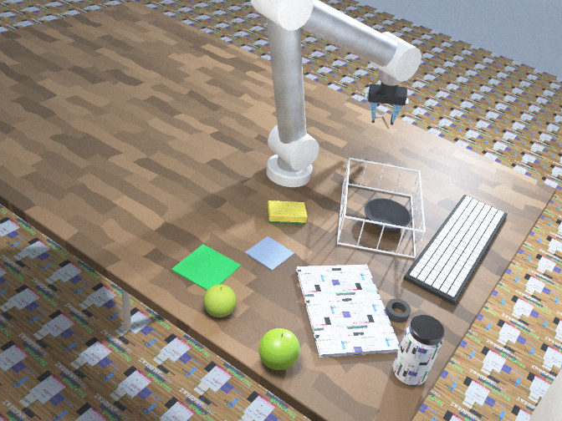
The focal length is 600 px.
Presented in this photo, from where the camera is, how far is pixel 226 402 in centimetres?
213.1

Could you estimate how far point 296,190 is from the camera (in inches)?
63.04

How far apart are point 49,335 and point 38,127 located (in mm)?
931

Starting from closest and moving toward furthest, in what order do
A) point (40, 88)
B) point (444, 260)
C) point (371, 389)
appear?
point (371, 389), point (444, 260), point (40, 88)

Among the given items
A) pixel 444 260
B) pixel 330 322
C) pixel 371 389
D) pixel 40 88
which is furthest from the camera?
pixel 40 88

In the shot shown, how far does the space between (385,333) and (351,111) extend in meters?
0.981

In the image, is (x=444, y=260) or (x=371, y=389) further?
(x=444, y=260)

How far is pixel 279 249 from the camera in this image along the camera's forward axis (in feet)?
4.600

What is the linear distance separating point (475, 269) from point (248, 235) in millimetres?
555

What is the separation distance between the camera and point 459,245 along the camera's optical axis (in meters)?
1.478

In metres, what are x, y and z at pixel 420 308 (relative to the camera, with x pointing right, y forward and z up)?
(0.309, 1.308, -0.218)

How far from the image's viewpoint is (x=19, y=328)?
7.475 feet

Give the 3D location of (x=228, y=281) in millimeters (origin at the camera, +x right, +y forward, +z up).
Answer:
(-113, 1301, -155)

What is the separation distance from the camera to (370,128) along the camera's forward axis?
6.340 feet

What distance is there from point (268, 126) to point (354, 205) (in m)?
0.432

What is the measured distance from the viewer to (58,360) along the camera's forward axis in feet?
7.181

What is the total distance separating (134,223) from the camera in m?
1.414

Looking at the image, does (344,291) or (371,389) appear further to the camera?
(344,291)

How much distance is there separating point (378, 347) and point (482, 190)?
0.742 metres

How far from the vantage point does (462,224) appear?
1.555 m

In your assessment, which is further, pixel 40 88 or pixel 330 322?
pixel 40 88

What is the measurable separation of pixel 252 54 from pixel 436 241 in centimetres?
114.2

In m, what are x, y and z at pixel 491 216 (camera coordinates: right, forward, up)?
(0.572, 1.595, -0.017)
